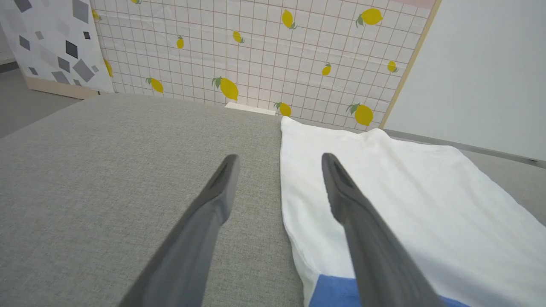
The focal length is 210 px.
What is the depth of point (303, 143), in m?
0.33
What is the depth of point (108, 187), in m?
0.21
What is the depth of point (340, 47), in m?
0.77
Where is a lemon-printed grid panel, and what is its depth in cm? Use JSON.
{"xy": [256, 51], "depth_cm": 81.7}
